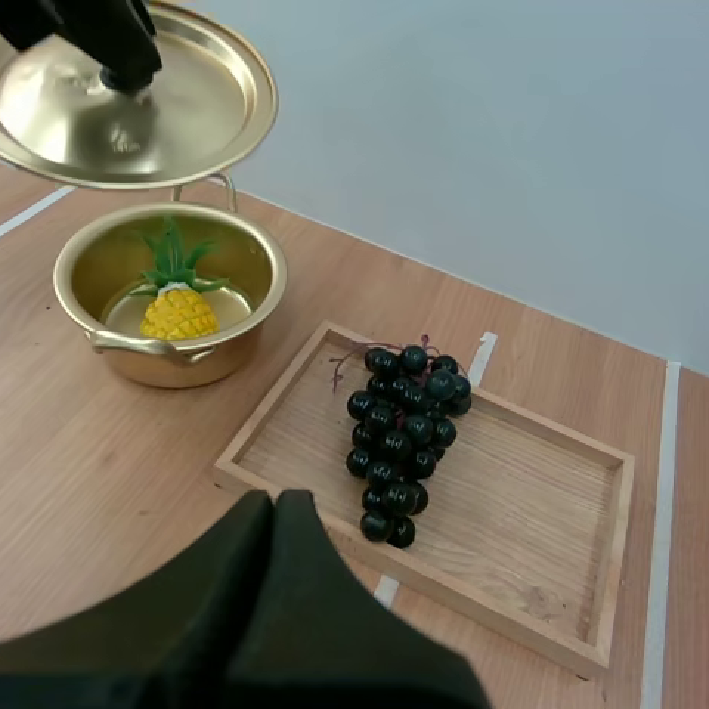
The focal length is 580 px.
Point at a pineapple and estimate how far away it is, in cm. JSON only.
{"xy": [179, 313], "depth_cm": 41.3}
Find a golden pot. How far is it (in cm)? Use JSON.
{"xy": [99, 265], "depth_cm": 45.1}
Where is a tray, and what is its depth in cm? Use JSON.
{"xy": [517, 547], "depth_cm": 37.7}
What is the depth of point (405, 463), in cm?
36.9
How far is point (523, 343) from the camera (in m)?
0.52
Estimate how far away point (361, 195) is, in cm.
55.7
